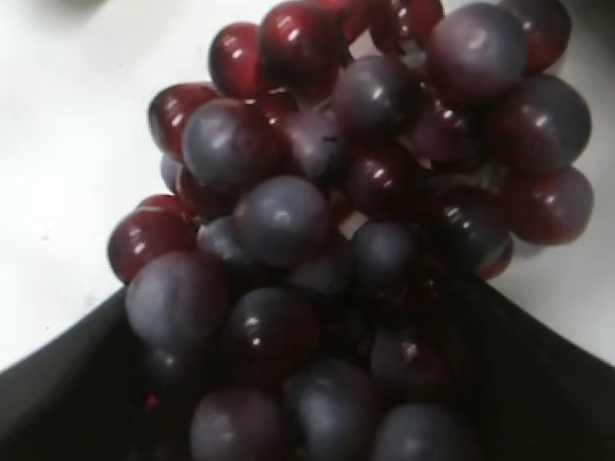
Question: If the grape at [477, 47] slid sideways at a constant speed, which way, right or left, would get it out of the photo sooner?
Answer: Right.

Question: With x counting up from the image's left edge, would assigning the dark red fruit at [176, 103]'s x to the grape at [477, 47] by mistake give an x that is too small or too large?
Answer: Too small.

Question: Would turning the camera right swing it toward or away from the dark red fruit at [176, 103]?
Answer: Away from.

